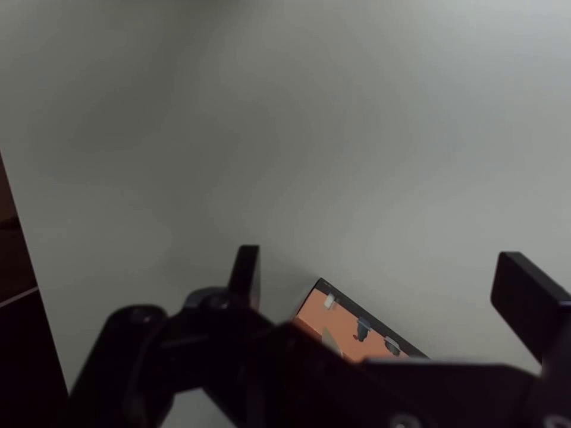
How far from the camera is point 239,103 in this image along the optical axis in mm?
560

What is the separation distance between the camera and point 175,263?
2.099ft

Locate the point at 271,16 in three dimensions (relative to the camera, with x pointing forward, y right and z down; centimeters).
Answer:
(52.5, -1.7, -23.7)

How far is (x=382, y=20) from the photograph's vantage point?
0.49m

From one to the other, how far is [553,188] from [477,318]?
0.18m

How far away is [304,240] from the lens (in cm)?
57.4

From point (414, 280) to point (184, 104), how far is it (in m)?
0.38

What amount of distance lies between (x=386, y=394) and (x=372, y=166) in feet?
1.55

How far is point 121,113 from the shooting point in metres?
0.61

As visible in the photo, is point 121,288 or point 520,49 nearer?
point 520,49

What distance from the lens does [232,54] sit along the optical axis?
54.9cm

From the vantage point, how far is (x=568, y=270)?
1.609ft

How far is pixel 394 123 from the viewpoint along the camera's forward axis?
51.0cm

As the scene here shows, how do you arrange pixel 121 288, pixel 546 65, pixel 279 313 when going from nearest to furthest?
1. pixel 546 65
2. pixel 279 313
3. pixel 121 288

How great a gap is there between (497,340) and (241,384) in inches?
20.52

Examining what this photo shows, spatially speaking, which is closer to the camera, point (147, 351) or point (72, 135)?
point (147, 351)

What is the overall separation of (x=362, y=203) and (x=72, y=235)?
1.475 ft

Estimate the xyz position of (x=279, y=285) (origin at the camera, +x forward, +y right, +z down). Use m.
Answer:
(0.598, -0.008, 0.099)

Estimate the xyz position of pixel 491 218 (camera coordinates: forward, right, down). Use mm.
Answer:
(501, 239, 5)

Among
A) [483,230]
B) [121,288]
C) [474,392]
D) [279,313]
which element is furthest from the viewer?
[121,288]

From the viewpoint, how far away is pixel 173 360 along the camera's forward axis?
0.11 meters

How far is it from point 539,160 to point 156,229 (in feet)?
1.64

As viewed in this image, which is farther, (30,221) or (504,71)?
(30,221)
